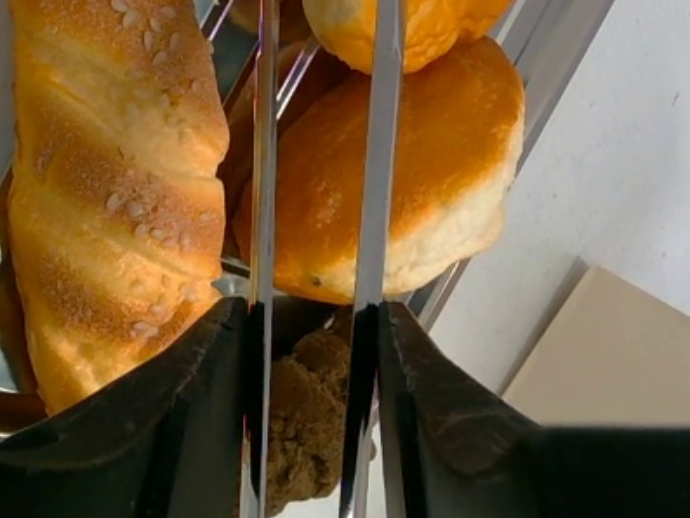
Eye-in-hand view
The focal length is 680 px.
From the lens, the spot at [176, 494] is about 7.7 cm away.
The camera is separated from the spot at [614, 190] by 52.3 cm.
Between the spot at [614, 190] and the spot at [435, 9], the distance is 34.3 cm.
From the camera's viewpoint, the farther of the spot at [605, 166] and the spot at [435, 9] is the spot at [605, 166].
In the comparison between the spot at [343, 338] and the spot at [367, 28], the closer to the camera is the spot at [367, 28].
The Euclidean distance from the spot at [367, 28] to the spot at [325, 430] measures 16.2 cm.
